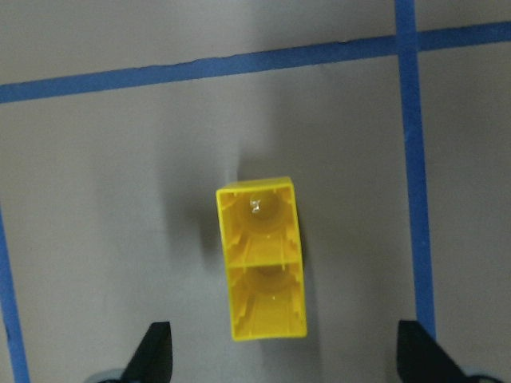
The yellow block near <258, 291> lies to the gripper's left.
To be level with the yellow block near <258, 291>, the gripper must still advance two centimetres.
